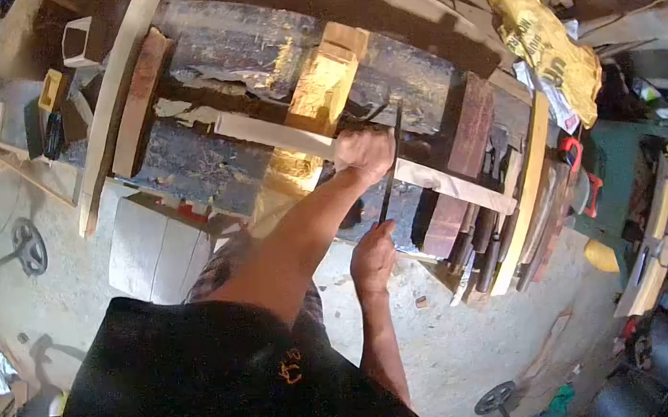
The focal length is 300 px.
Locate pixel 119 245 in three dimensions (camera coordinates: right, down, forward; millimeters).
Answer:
(-585, 109, 655)

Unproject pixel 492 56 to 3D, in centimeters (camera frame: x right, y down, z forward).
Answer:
(57.7, -51.5, 82.5)

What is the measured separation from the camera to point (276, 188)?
1.596 ft

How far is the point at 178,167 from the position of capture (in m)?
0.50

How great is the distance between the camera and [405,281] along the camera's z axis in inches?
54.09

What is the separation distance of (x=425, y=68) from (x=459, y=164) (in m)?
0.19

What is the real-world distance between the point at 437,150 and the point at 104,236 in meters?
1.51

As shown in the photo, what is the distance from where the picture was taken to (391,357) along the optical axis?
0.40 metres

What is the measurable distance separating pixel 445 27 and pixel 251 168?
2.511 feet

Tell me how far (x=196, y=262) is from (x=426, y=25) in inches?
38.12

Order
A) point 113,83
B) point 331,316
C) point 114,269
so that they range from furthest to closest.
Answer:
point 331,316
point 114,269
point 113,83

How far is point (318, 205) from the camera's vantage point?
0.35 meters

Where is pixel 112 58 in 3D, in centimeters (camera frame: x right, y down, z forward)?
(-41.0, -28.7, 38.9)

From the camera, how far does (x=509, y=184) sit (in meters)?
0.56

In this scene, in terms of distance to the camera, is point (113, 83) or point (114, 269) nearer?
point (113, 83)

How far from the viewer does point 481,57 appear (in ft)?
2.68

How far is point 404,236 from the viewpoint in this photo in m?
0.58

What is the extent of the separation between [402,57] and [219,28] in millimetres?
345

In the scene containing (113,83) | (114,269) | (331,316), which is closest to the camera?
(113,83)

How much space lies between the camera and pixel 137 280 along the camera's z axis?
0.69m

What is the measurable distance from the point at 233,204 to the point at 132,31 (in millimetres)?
400
